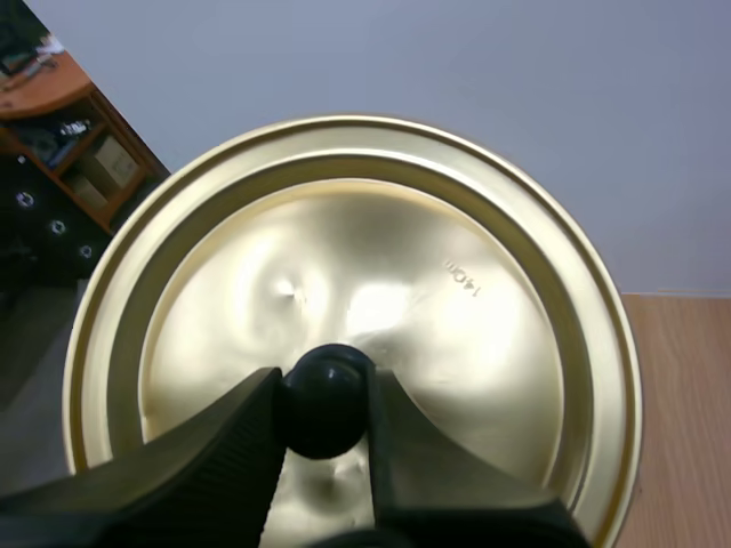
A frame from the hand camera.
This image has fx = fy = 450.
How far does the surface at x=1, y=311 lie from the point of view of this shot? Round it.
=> 2.11 m
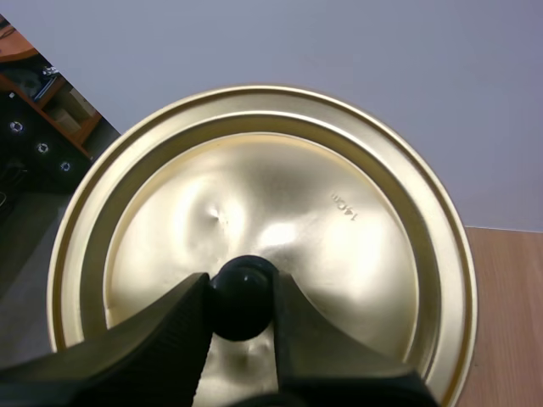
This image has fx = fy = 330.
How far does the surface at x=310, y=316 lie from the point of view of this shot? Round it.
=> 0.08 m
